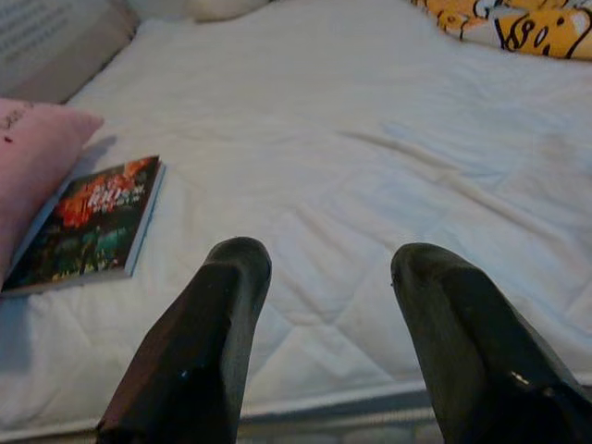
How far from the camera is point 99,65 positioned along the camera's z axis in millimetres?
931

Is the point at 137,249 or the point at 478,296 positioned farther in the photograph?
the point at 137,249

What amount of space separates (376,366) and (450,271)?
0.836 feet

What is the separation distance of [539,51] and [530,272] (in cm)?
38.6

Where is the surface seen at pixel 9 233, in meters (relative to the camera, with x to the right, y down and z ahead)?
(-0.316, 0.011, 0.400)

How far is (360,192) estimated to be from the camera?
407mm

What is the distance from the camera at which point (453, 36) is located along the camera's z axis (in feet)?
2.099

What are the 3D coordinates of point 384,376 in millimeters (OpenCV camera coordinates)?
(67, 124, 304)

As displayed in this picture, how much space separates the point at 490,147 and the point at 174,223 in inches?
14.46

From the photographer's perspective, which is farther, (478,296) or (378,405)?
(378,405)

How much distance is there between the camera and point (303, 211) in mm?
403

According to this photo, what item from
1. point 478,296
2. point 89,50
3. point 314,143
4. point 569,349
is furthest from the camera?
point 89,50

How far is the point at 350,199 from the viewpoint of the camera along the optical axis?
40.2cm

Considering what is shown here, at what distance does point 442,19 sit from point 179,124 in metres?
0.505

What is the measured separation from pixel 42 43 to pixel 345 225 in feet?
2.687

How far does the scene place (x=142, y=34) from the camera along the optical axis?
1.140 meters

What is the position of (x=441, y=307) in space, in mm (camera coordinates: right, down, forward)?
(27, 16, 72)

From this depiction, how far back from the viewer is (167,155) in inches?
21.61

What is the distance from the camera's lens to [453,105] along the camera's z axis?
49.1 centimetres

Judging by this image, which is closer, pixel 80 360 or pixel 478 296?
pixel 478 296

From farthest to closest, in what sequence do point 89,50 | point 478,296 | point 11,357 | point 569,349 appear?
point 89,50, point 11,357, point 569,349, point 478,296

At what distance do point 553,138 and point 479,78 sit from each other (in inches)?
6.57

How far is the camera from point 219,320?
63 millimetres
